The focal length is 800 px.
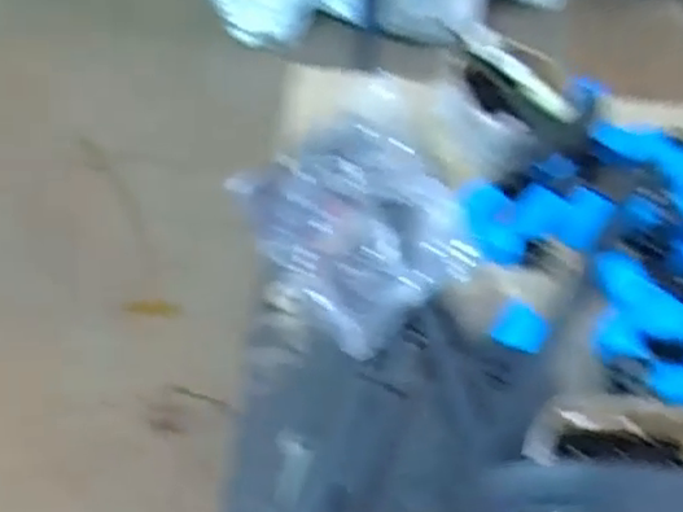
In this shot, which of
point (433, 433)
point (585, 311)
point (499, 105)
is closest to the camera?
point (433, 433)

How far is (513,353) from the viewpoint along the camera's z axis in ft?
2.577

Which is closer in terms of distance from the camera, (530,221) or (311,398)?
(311,398)

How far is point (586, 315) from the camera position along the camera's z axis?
83.5cm

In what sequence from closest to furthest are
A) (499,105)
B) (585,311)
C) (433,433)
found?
(433,433) → (585,311) → (499,105)

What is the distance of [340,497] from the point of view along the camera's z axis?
0.693 m

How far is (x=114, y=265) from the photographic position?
1.984 m

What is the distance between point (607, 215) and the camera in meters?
0.899

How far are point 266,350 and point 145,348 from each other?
0.819 m

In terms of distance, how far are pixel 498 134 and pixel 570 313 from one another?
0.217 metres

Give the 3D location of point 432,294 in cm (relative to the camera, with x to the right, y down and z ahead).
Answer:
(8.8, 4.1, 80.9)

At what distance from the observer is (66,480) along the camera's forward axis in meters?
1.419

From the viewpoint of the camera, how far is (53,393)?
143.8cm

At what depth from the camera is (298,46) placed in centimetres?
265.0

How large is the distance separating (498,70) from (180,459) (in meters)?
0.943

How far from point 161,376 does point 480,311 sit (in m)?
0.891

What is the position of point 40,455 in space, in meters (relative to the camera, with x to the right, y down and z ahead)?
(-0.567, 0.375, 1.428)

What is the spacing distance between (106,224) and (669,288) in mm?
1525

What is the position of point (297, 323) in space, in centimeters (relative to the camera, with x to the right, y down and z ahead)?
(-4.5, 6.9, 80.1)

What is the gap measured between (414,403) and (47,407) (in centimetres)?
93.2

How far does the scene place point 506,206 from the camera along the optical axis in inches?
35.66

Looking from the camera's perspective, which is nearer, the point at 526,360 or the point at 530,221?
the point at 526,360

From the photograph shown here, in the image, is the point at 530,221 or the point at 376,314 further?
the point at 530,221
